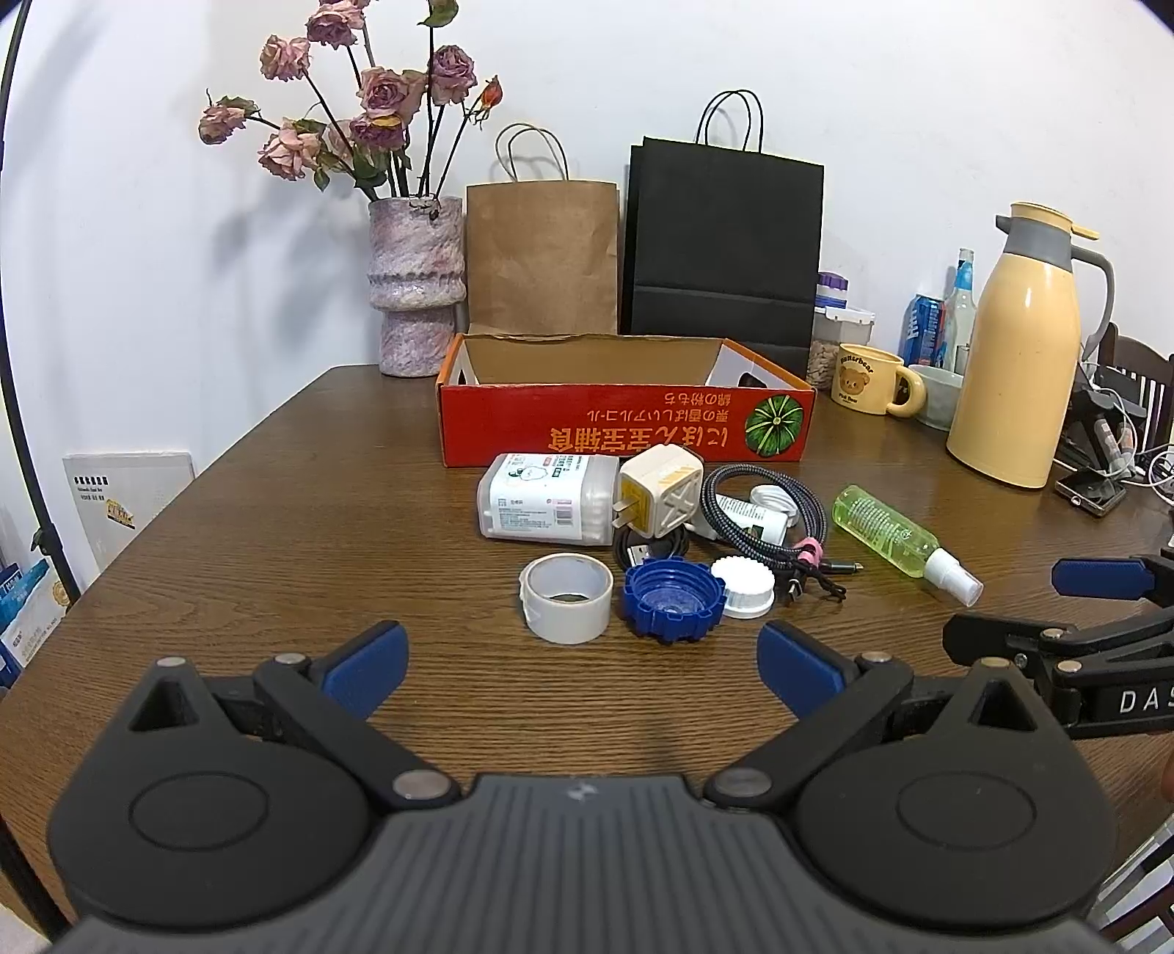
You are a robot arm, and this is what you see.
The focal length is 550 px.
toward the yellow thermos, the camera-relative depth direction for the white cap at <742, 583>: farther
In this picture, the cream plug adapter is positioned, with respect to the yellow thermos, to the left.
Left/right direction to push the brown paper bag at <541, 255> to the yellow thermos: right.
